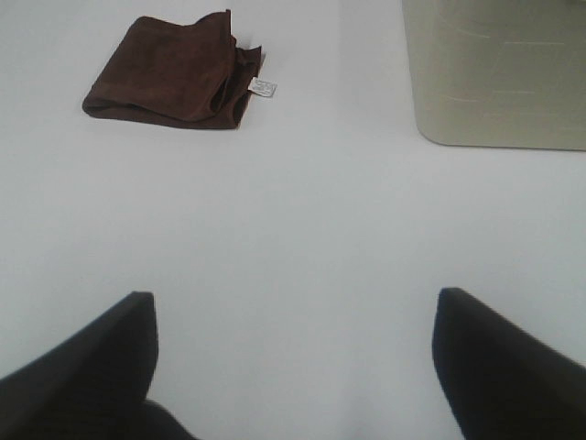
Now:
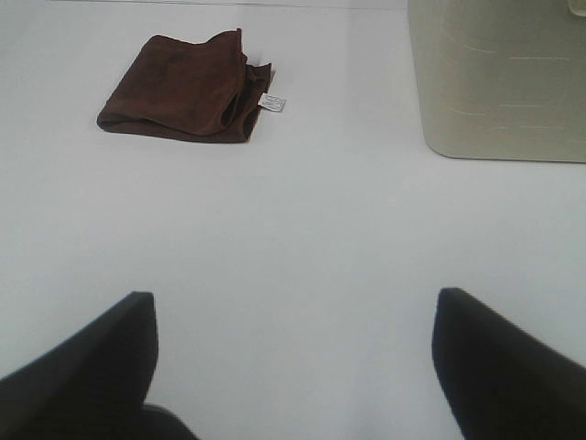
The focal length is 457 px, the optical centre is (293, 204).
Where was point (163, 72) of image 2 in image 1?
[150, 56]
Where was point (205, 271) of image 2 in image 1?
[195, 261]
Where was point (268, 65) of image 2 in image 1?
[258, 48]
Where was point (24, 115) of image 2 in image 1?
[7, 100]
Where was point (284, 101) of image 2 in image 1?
[274, 86]
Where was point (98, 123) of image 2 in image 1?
[83, 108]
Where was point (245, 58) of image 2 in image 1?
[234, 40]
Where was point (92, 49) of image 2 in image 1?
[77, 31]
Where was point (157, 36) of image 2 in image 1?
[144, 17]
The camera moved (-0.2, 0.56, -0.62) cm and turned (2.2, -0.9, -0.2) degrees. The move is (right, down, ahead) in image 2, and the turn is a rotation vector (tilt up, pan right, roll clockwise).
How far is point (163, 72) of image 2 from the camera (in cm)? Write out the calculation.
Same point in image 1: (150, 56)
Lens distortion: small
With the camera's turn undone = (150, 56) rotated by (-2.2, 0.9, 0.2) degrees = (160, 75)
Shift in x = 160 - 163 = -3 px, too small to triangulate
Depth ≈ 57.5 cm
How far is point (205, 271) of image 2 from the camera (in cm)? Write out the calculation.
Same point in image 1: (195, 261)
Lens distortion: small
With the camera's turn undone = (195, 261) rotated by (-2.2, 0.9, 0.2) degrees = (202, 278)
Shift in y = 278 - 271 = 7 px, too small to triangulate
Depth ≈ 40.3 cm
